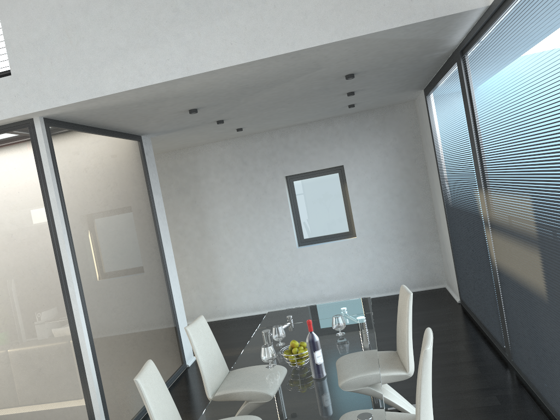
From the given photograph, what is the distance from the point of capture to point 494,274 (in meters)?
4.12

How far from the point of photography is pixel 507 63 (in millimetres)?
2988

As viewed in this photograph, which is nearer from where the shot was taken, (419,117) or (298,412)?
(298,412)

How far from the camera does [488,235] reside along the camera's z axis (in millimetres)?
4089

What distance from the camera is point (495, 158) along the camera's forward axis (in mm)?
3600

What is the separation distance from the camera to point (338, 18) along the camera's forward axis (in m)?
3.18

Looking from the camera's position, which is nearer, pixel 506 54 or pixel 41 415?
pixel 506 54

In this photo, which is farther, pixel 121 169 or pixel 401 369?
pixel 121 169

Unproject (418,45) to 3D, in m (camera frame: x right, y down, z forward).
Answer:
(1.06, -1.26, 3.71)

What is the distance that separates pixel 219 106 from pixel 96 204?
1.45m

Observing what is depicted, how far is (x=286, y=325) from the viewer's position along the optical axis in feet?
12.7

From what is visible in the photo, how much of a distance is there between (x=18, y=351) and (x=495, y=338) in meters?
4.13

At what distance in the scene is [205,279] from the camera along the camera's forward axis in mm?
7535

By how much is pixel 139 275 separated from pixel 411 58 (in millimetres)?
3275

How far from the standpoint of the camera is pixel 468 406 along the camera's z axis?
354cm

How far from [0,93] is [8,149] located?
0.44 m

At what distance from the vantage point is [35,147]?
12.3ft

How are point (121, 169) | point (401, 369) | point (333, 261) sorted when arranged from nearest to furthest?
point (401, 369)
point (121, 169)
point (333, 261)

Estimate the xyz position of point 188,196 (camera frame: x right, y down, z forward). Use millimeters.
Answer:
(-1414, -215, 7486)

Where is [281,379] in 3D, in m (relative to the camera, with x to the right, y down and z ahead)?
(0.01, 0.97, 2.79)

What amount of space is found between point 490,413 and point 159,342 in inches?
125

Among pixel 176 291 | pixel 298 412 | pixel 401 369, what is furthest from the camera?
pixel 176 291

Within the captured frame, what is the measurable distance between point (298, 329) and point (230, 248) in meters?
3.85
